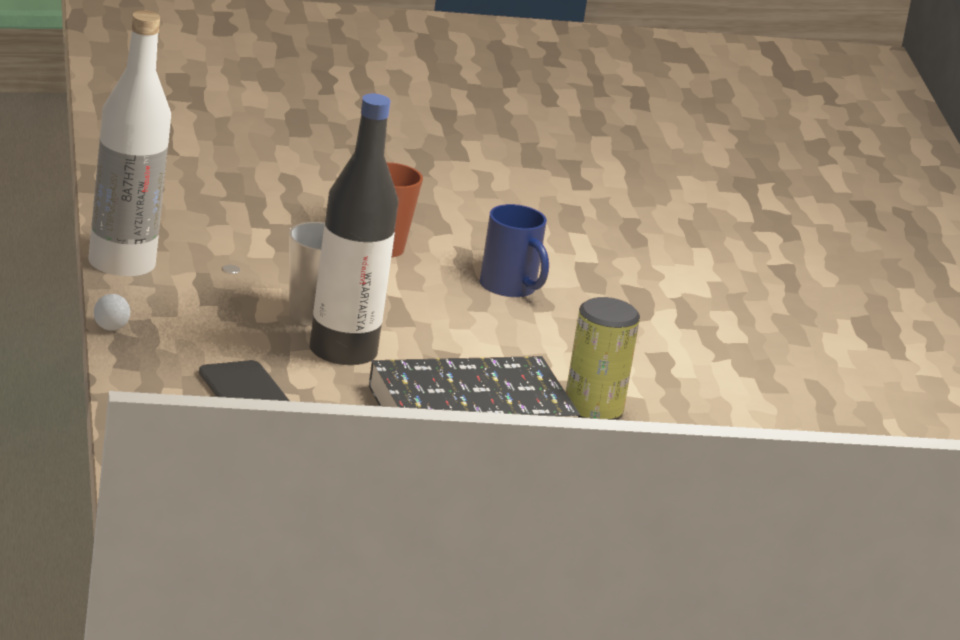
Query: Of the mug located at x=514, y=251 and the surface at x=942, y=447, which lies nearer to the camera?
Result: Going with the surface at x=942, y=447.
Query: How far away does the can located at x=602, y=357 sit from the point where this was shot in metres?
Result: 3.90 m, roughly.
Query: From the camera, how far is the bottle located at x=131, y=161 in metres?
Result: The bottle located at x=131, y=161 sits about 4.03 m away.
